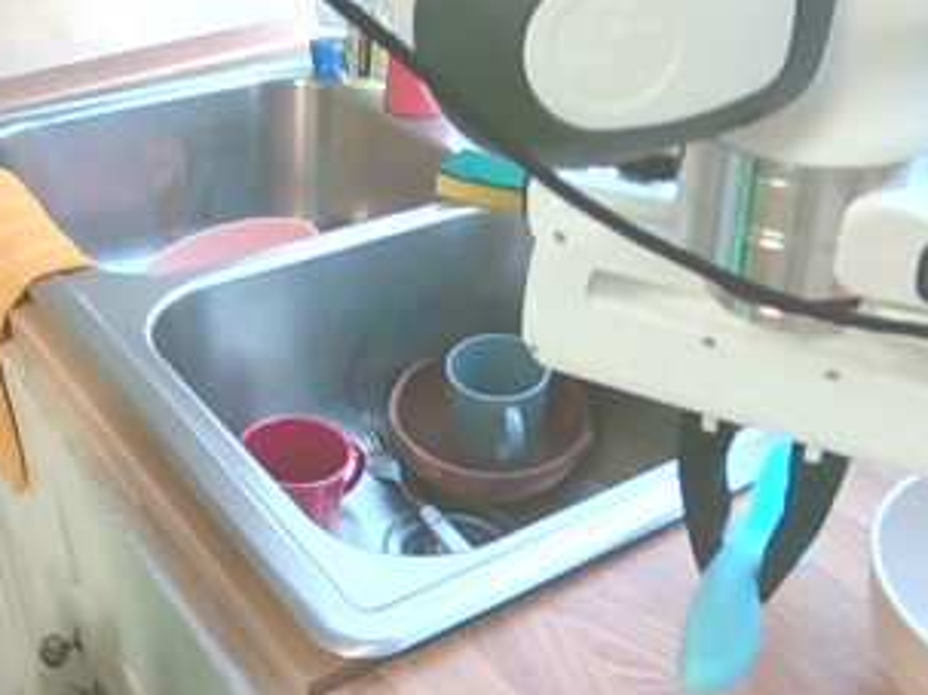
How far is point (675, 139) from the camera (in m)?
0.32
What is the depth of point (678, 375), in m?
0.46
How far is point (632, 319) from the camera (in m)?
0.45
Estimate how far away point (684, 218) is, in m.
0.40
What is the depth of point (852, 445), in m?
0.43
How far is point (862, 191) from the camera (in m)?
0.35
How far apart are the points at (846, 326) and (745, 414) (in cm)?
5.5
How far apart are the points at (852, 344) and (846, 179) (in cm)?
7.6
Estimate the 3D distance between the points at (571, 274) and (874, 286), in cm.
11.8
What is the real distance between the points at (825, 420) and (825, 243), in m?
0.09
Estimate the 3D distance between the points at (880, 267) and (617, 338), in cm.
11.4
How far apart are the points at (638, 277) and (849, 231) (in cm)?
9.4
